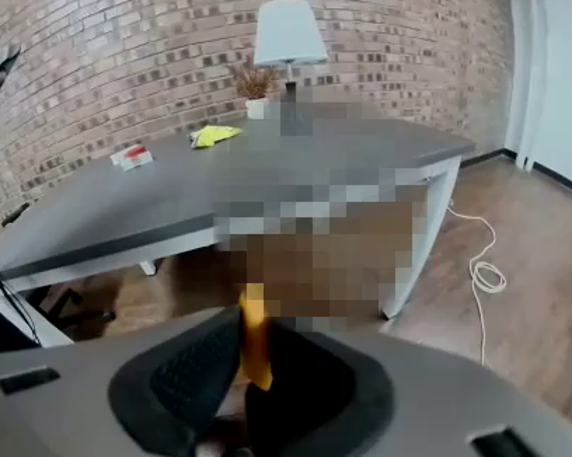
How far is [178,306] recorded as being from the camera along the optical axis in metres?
1.01

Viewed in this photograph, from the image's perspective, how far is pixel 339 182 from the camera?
0.30m

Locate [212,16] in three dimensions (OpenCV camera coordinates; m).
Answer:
(-0.299, -0.973, 0.649)

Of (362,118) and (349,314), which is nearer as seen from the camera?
(362,118)

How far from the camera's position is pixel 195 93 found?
2.744 ft

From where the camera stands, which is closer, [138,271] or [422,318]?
[422,318]

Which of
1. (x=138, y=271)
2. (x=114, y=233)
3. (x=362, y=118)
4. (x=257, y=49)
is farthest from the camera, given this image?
(x=138, y=271)

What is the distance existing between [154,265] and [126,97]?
3.415ft

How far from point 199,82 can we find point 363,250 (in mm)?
1254

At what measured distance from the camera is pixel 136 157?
0.47m

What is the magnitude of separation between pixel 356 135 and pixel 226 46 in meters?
0.82

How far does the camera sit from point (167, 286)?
1104mm

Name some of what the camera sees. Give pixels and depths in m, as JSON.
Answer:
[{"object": "orange scrap", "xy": [251, 324], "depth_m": 0.099}]

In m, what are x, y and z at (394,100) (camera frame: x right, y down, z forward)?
(0.754, -0.826, 1.216)

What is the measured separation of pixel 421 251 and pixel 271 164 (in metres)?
0.56

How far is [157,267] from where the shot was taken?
1225mm

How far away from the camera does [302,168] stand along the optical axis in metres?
0.34

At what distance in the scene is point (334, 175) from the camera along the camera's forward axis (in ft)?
1.02
